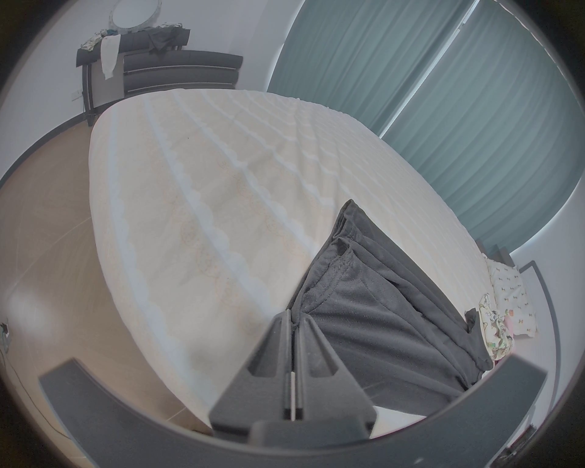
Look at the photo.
The depth of point x=431, y=255 is 28.6 centimetres.
In this photo, of point x=273, y=192 and point x=334, y=149, the one closer to the camera is point x=273, y=192.
Taking point x=229, y=299 as the reference, point x=240, y=215 is farther away by 4.6 centimetres.
Point x=355, y=282 lies at roughly 16.3 centimetres from the camera.
